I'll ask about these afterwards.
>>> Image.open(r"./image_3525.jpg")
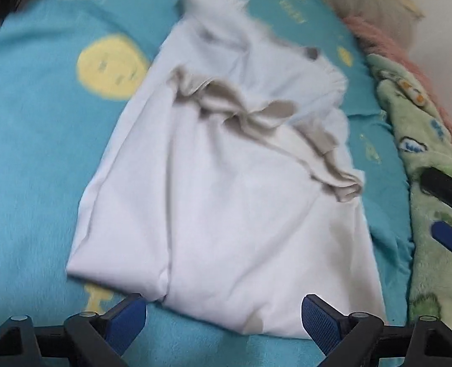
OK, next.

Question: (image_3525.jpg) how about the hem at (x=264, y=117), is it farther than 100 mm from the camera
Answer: Yes.

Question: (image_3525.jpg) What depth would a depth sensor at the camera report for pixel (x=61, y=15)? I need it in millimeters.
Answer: 251 mm.

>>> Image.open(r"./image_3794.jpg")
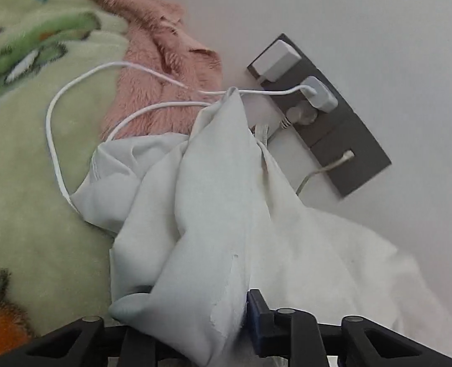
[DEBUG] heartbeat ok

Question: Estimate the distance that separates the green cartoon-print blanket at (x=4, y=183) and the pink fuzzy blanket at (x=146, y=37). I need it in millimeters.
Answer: 236 mm.

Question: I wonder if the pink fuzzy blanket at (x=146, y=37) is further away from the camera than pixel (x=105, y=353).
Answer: Yes.

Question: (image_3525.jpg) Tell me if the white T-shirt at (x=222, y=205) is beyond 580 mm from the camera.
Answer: No.

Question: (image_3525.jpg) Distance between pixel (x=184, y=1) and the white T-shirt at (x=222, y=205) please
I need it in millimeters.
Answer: 267 mm.

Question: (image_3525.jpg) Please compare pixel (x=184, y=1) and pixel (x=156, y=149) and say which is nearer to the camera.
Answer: Pixel (x=156, y=149).

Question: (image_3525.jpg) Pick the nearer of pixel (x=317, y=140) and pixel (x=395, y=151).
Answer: Pixel (x=317, y=140).

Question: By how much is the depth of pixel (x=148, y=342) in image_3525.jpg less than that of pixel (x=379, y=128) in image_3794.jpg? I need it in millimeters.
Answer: 239 mm.

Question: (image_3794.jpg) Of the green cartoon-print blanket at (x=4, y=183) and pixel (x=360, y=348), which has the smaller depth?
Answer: Pixel (x=360, y=348).

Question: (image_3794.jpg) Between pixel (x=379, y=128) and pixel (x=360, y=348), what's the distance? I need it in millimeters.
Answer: 406 mm.

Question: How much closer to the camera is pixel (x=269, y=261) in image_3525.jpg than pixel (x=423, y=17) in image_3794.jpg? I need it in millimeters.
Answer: 121 mm.

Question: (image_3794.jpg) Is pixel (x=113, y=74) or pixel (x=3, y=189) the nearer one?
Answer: Pixel (x=3, y=189).

